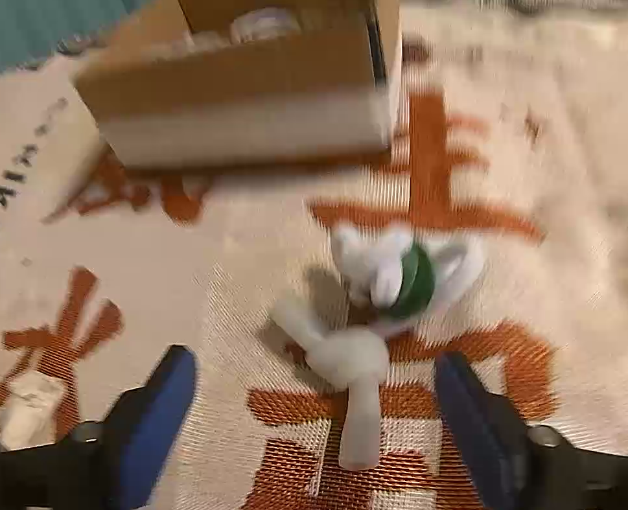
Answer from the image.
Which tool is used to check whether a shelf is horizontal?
A spirit level
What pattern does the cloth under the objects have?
It has rust-brown figures and markings on a cream background.
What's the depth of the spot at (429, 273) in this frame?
16.2 cm
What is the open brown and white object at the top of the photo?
A cardboard box
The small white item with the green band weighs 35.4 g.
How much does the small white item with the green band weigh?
It weighs 35.4 g.
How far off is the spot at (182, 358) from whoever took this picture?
10.1 cm
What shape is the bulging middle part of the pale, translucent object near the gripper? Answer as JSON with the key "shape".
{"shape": "round"}
